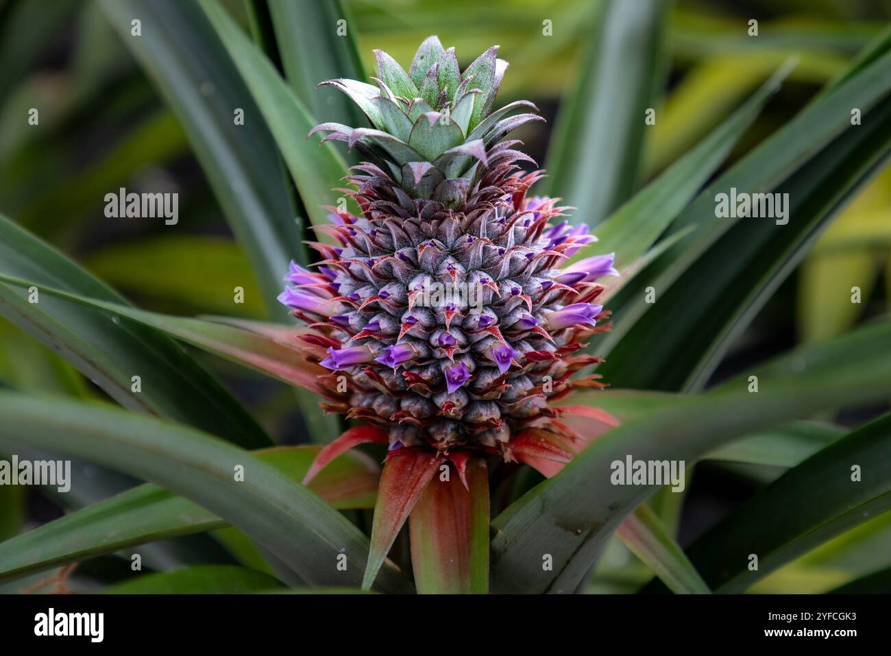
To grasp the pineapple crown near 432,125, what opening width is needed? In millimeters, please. 63 mm.
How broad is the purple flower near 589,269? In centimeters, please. 0.6 cm.
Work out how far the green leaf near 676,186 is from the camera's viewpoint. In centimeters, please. 33.4 cm.
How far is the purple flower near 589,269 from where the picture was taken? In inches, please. 11.9 in.
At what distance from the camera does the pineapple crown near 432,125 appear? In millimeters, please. 273 mm.
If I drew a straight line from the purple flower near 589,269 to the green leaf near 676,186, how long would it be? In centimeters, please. 5.4 cm.
